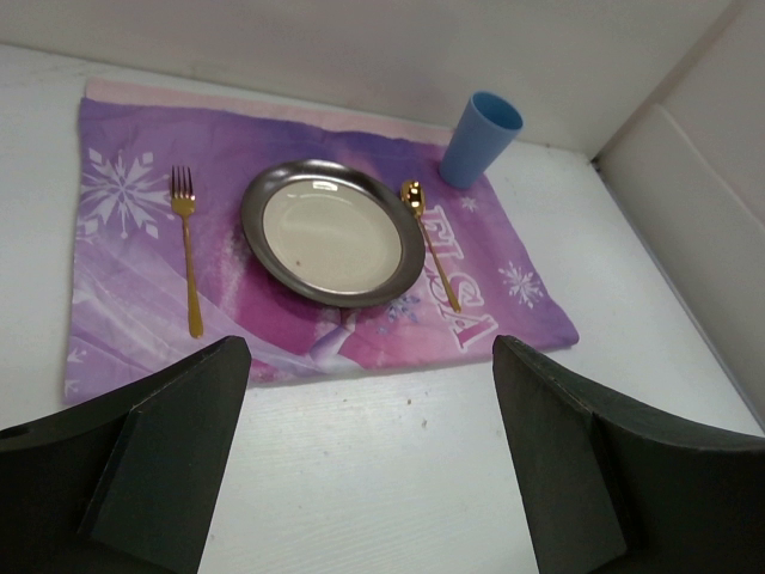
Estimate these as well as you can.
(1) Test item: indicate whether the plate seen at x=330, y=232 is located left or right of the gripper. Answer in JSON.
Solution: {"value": "left"}
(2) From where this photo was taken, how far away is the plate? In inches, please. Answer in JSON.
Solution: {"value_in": 22.3}
